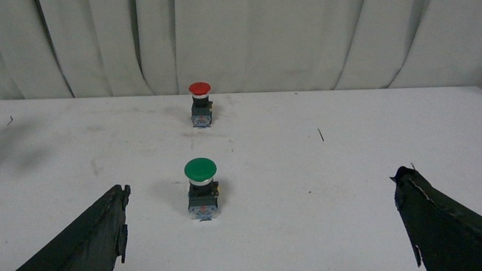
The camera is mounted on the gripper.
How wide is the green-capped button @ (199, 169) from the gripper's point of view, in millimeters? 37 mm
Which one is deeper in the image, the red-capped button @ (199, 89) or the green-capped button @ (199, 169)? the red-capped button
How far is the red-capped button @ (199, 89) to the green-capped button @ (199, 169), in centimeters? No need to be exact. 21 cm
